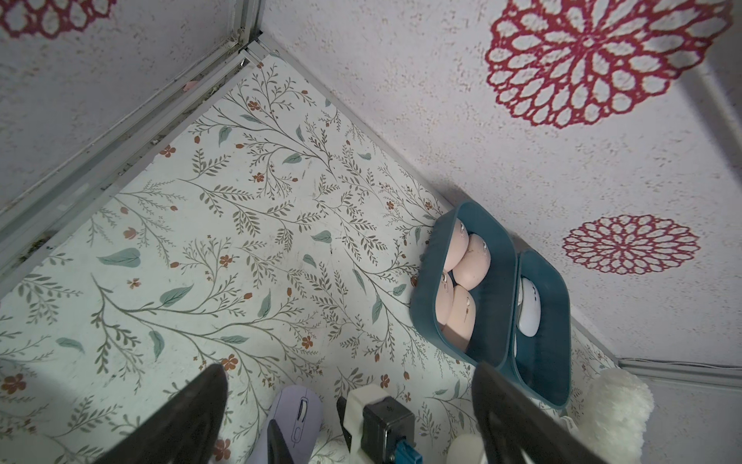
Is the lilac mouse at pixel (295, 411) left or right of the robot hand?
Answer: Going by the photo, left.
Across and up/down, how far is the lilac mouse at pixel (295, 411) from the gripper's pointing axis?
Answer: It's 6.1 cm to the left and 19.7 cm down in the gripper's frame.
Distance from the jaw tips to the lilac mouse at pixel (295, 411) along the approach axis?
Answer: 10.1 cm in the pointing direction.
